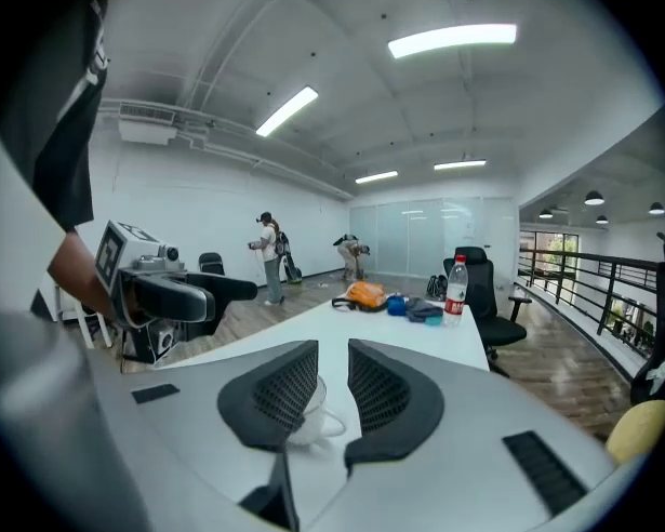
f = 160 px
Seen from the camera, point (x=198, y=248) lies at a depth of 264.9 centimeters.
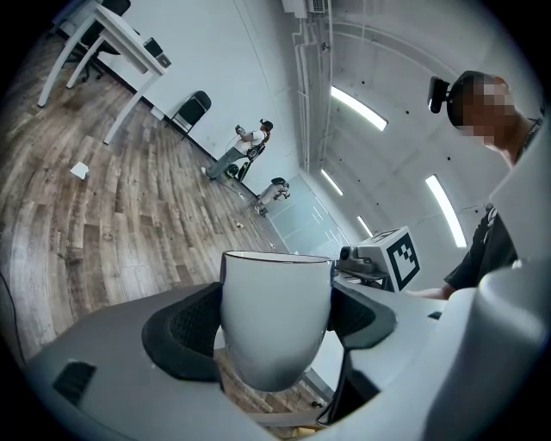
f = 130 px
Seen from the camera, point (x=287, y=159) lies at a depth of 495.2 centimeters.
